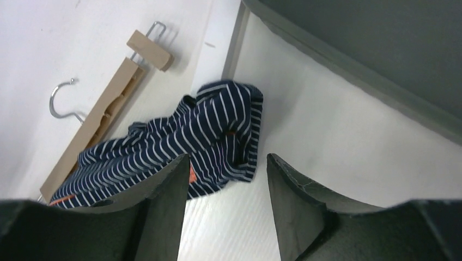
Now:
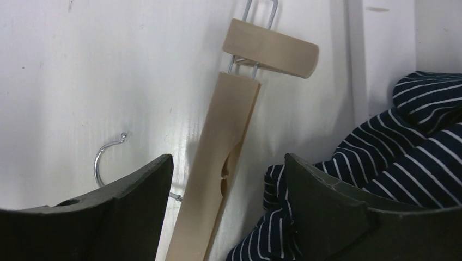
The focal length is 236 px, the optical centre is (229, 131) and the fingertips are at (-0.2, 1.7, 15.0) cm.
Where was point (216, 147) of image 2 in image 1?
[106, 97]
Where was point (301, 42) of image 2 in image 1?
[162, 50]
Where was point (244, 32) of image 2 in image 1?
[138, 38]
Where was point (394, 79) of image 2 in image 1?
[205, 84]
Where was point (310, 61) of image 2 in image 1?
[163, 60]
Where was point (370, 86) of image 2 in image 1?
[193, 86]
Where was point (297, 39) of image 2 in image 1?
[161, 48]
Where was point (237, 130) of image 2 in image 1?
[119, 90]
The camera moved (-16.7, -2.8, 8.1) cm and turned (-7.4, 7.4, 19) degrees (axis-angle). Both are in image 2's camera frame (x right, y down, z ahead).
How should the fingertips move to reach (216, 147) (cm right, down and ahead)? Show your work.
Match in image 1: (106, 97)
Lens distortion: small
Without the rotation = (106, 97) rotated by (7.4, -7.4, -19) degrees = (52, 114)
Disparity in x = 52 - 216 = -164 px
Pixels from centre = 52 - 229 = -177 px
Depth = (focal length * move right - pixels from centre * move ahead) / disparity = (236 * (-16.7) - (-177) * 8.1) / (-164) = (-3941.2 - (-1433.7)) / (-164) = -2507.5 / (-164) = 15.3 cm
Right of the camera = (x - centre x) * depth / focal length = (216 - 229) * 15.3 / 236 = -0.8 cm
Down from the camera = (y - centre y) * depth / focal length = (147 - 131) * 15.3 / 236 = 1.0 cm
Offset = (right, down, depth) - fingertips = (-0.8, 1.0, 15.3) - (-0.2, 1.7, 15.0) = (-0.6, -0.7, 0.3) cm
Between the fingers? maybe
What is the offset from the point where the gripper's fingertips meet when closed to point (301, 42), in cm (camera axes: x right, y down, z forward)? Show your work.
Match in image 1: (162, 50)
Lens distortion: small
Without the rotation = (162, 50) rotated by (7.4, -7.4, -19) degrees = (93, 44)
Disparity in x = 93 - 301 = -208 px
Pixels from centre = 93 - 229 = -136 px
Depth = (focal length * move right - pixels from centre * move ahead) / disparity = (236 * (-16.7) - (-136) * 8.1) / (-208) = (-3941.2 - (-1101.6)) / (-208) = -2839.6 / (-208) = 13.7 cm
Right of the camera = (x - centre x) * depth / focal length = (301 - 229) * 13.7 / 236 = 4.2 cm
Down from the camera = (y - centre y) * depth / focal length = (42 - 131) * 13.7 / 236 = -5.2 cm
Offset = (right, down, depth) - fingertips = (4.2, -5.2, 13.7) - (-0.2, 1.7, 15.0) = (4.4, -6.9, -1.3) cm
Between the fingers? no
